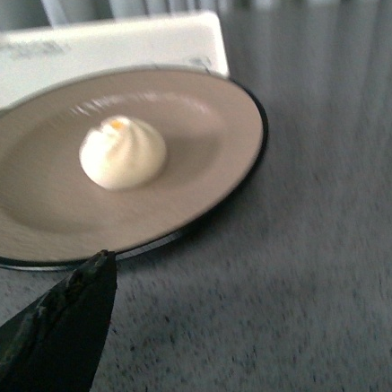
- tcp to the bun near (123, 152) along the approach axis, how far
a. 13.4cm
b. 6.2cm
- a
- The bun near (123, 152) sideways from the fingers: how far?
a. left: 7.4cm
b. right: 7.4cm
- a
